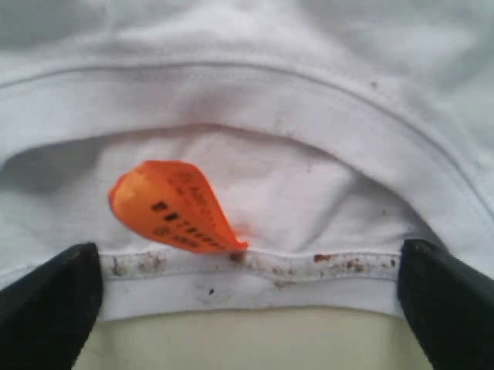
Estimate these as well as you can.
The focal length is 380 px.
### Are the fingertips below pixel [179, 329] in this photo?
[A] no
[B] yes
A

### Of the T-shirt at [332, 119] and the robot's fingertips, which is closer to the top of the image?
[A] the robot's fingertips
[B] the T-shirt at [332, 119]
B

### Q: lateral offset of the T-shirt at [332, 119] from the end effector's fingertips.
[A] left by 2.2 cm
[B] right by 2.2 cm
B

